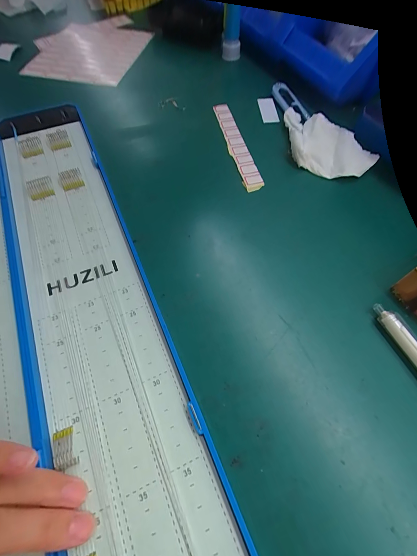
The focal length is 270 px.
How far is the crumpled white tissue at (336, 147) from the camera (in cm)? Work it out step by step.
Edge pixels: (284, 112), (373, 166)
True span ~ 10.2 cm
Span in the image = sqrt((373 - 284)**2 + (166 - 112)**2) = 104 px
Distance = focal length * true span / span in the image = 270 * 10.2 / 104 = 26.5 cm
